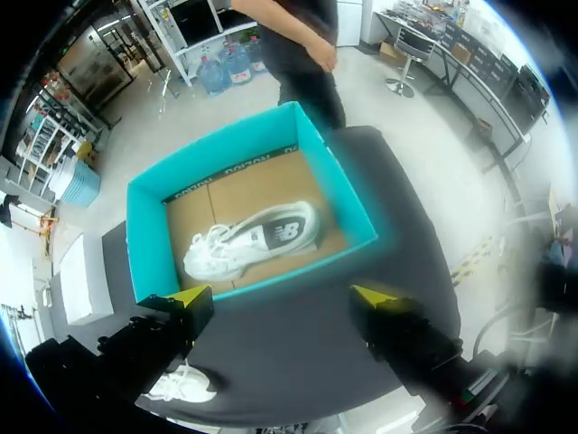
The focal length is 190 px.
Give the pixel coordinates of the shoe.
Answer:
(180, 383)

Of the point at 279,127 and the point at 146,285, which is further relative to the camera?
the point at 279,127

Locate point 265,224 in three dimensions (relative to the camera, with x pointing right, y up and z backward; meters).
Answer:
(-0.032, -0.009, -0.330)

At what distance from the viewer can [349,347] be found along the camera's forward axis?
1.050 ft

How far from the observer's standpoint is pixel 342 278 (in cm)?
36.4

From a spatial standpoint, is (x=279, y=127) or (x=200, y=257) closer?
(x=200, y=257)

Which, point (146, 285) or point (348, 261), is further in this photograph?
point (348, 261)

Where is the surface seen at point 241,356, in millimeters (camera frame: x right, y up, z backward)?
(-94, -307, -338)

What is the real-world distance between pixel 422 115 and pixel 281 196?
1975 mm

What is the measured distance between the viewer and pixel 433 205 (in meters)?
1.11

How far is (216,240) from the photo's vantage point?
1.069ft

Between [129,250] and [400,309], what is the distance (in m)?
0.40

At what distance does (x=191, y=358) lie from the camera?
1.127ft

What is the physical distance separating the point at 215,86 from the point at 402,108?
196.2cm

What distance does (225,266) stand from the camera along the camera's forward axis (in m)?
0.32

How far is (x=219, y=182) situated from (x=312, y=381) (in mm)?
525

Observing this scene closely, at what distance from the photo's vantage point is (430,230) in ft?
1.19

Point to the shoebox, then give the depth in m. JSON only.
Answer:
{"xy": [153, 244], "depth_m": 0.349}

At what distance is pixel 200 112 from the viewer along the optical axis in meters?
1.65
